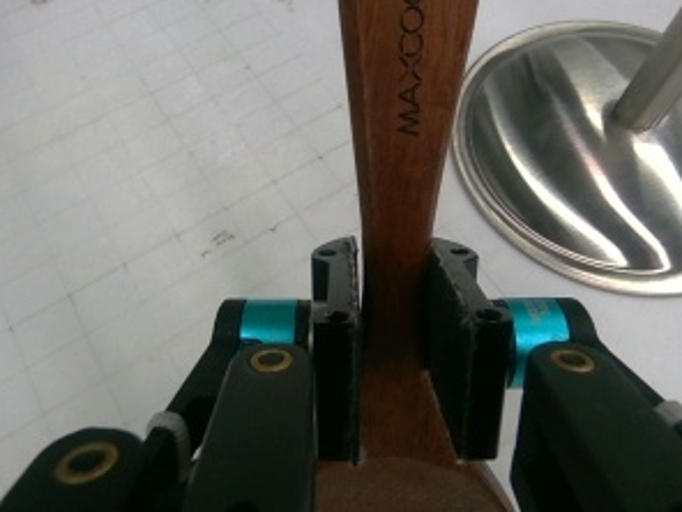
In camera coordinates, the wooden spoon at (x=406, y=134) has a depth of 8.1 cm.
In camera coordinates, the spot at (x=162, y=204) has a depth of 21.7 cm.
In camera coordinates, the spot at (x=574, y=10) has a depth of 26.4 cm.
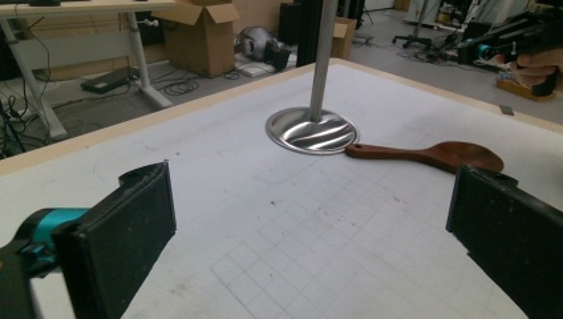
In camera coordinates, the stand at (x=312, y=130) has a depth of 45.1 cm.
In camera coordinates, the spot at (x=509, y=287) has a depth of 7.2 cm.
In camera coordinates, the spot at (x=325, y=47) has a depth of 38.7 cm.
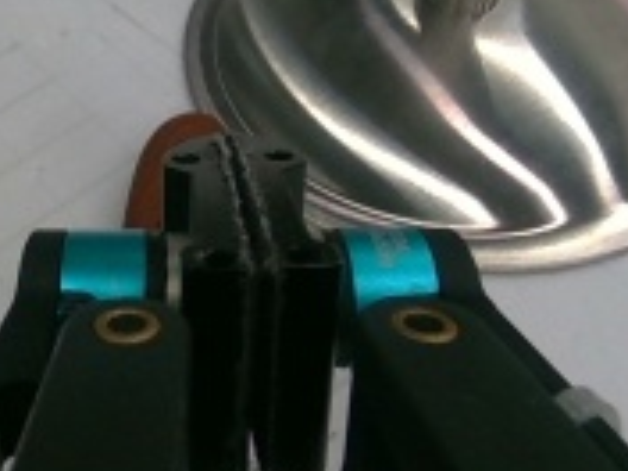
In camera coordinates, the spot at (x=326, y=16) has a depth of 22.9 cm.
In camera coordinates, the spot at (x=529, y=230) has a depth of 19.5 cm.
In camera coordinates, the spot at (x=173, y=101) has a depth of 21.2 cm.
